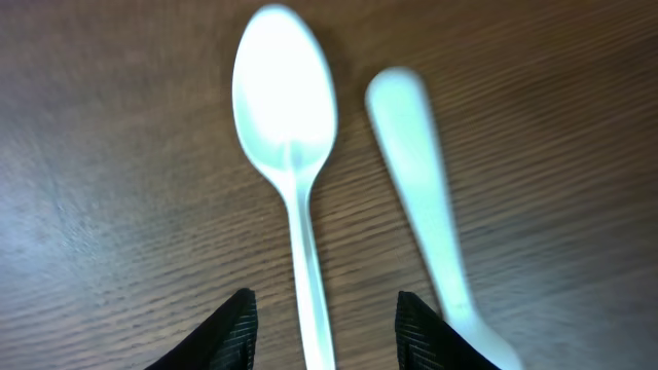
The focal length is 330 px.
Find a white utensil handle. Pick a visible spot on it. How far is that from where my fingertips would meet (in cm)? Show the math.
Where the fingertips would meet: pixel (325, 306), depth ~ 9.5 cm
White utensil handle: pixel (312, 303), depth ~ 13.8 cm
Ahead = object depth - fingertip depth = 13.8 - 9.5 = 4.3 cm
Right of the fingertips ~ -0.6 cm
Down from the fingertips ~ 1.5 cm
Straight-line distance = sqrt(ahead**2 + right**2 + down**2) = sqrt(4.3**2 + (-0.6)**2 + 1.5**2) = 4.6 cm
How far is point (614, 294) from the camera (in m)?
0.147
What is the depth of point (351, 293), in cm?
14.1
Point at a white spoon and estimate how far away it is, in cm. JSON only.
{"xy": [396, 97], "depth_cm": 12.9}
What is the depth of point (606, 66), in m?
0.145
